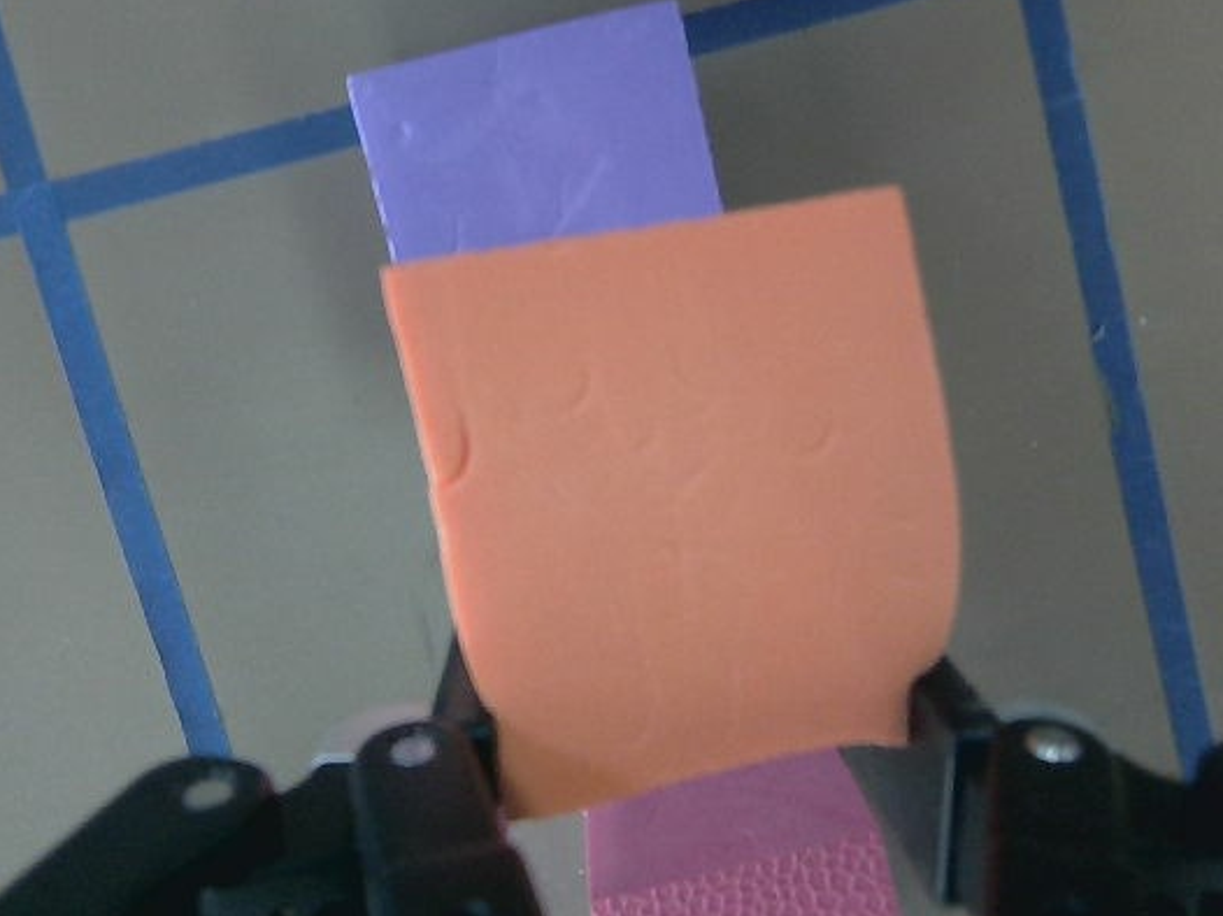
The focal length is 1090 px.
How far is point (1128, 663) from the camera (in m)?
0.276
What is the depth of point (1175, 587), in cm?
27.4
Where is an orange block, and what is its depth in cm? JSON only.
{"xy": [680, 421], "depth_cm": 12.5}
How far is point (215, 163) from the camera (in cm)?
25.0
